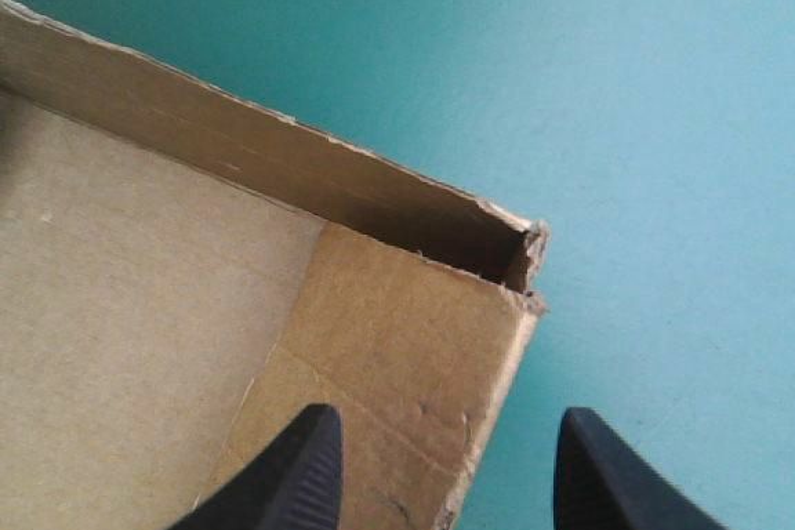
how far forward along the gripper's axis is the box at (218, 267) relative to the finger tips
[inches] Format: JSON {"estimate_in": 5.8}
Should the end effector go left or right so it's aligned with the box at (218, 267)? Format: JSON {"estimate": "left"}
